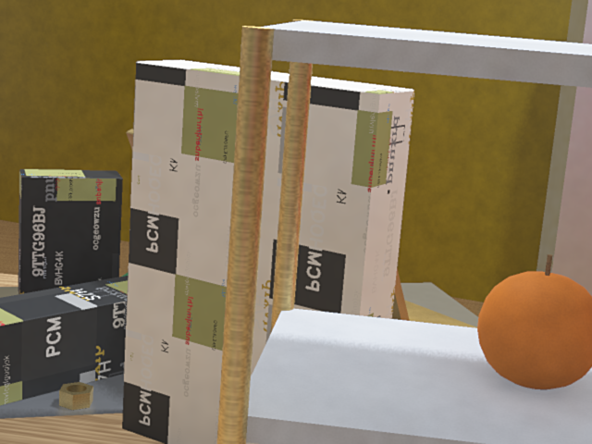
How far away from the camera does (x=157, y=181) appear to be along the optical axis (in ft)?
2.50

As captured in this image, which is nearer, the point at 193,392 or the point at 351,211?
the point at 351,211

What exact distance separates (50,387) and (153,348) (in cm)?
14.3

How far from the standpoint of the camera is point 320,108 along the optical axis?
681 millimetres

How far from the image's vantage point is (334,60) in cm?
39.9

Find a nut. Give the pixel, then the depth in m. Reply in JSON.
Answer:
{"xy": [76, 396], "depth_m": 0.850}

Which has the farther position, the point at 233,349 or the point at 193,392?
the point at 193,392

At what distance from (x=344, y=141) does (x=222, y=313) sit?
0.548ft

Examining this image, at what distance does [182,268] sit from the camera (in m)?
0.76

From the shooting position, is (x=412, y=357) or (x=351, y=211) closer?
(x=412, y=357)

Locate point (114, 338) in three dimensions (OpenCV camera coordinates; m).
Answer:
(-0.165, 0.105, 0.920)

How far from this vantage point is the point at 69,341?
88.6 cm

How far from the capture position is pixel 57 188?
971mm

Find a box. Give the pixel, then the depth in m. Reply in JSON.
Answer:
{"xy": [25, 344], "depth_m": 0.854}

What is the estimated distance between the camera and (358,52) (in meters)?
0.40

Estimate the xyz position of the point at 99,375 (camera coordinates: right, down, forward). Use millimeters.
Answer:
(-178, 138, 917)

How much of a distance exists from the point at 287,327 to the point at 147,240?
0.25 m

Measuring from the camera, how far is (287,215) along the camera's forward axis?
1.871ft

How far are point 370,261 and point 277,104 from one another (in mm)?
126
